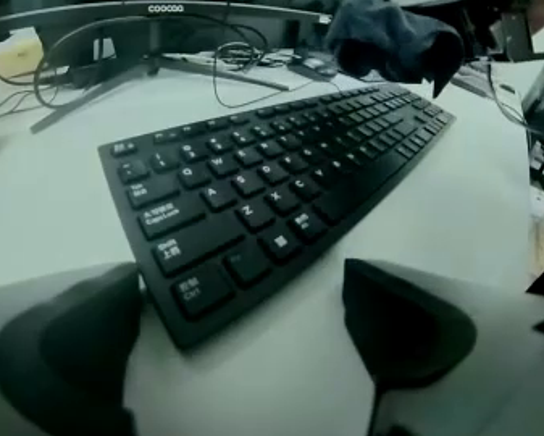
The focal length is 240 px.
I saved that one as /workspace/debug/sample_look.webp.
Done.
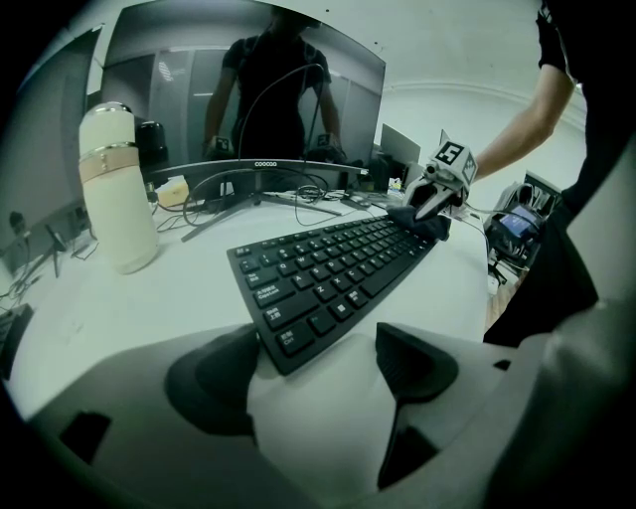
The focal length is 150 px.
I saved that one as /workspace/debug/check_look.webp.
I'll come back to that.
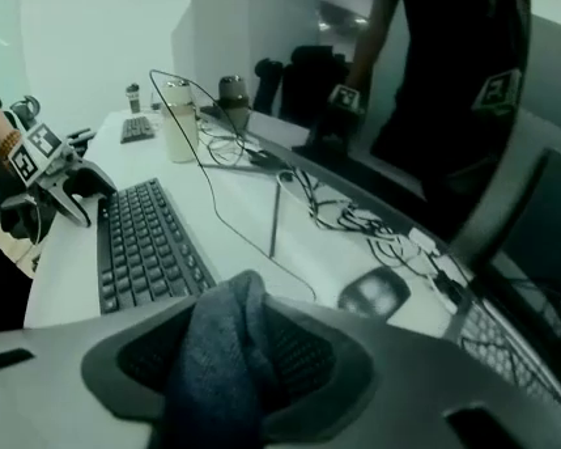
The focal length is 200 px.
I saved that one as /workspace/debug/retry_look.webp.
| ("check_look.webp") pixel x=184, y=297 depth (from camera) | 12 centimetres |
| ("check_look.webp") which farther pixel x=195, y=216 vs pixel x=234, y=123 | pixel x=195, y=216 |
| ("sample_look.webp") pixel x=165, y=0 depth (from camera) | 19 centimetres |
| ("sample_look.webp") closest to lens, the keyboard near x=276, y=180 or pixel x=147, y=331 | pixel x=147, y=331 |
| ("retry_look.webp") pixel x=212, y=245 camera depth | 27 centimetres |
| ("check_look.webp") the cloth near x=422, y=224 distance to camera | 26 centimetres |
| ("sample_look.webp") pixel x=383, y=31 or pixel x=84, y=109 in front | pixel x=383, y=31 |
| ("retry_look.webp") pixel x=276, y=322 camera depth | 9 centimetres |
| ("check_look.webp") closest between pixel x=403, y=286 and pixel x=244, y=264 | pixel x=244, y=264 |
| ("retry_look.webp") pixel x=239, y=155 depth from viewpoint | 53 centimetres |
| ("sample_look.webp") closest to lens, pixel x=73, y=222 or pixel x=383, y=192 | pixel x=73, y=222 |
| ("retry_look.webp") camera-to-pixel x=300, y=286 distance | 24 centimetres |
